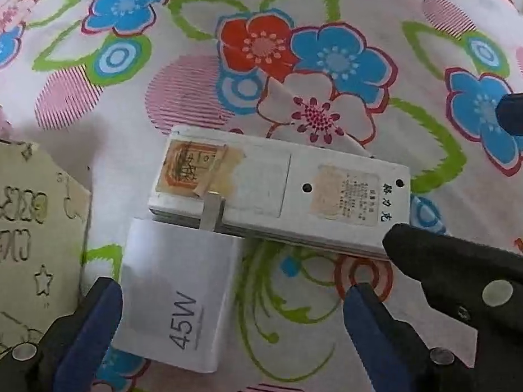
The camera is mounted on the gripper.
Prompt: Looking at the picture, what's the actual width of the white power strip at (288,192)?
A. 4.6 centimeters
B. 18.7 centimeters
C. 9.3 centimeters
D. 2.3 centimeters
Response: A.

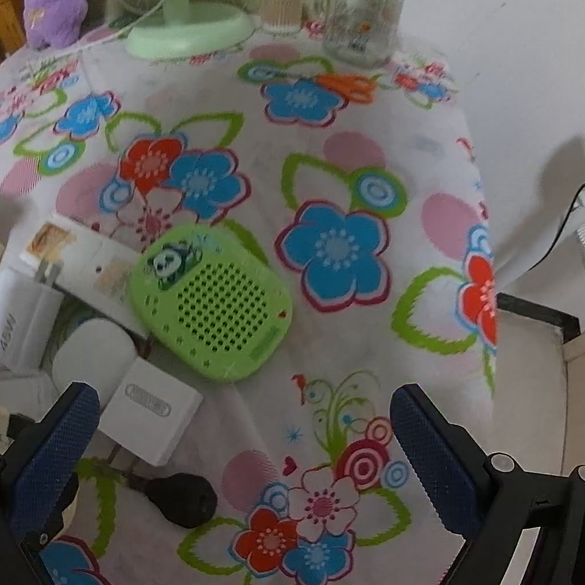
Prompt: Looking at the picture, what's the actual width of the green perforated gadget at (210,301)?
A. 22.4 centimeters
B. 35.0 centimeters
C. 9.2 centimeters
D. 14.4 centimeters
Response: C.

